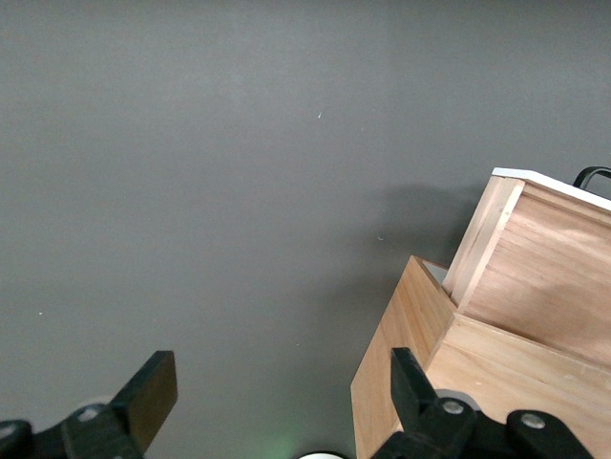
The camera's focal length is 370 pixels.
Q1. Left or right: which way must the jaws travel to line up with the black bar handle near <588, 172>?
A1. Easy: right.

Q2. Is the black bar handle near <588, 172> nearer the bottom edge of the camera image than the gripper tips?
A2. No.

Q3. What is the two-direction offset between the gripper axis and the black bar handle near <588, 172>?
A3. You'd move 12 inches right and 4 inches up.

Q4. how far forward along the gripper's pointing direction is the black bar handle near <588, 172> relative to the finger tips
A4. That'd be 9 inches.

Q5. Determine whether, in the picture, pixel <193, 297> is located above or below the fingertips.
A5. In the picture, pixel <193, 297> is above the fingertips.

